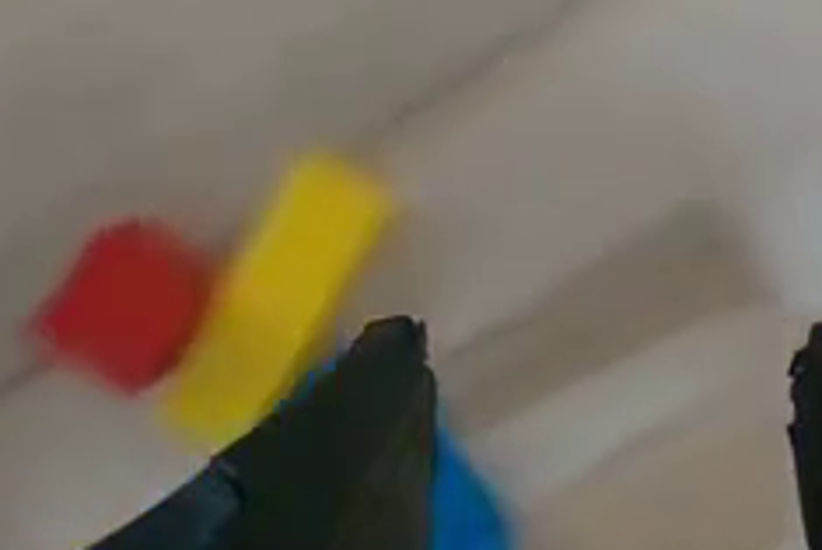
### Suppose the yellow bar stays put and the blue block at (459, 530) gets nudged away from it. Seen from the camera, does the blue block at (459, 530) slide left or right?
right

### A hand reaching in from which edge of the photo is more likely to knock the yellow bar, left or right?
left

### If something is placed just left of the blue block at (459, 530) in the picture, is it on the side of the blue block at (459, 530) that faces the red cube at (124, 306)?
yes

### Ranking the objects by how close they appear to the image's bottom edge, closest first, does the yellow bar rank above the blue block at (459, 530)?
no

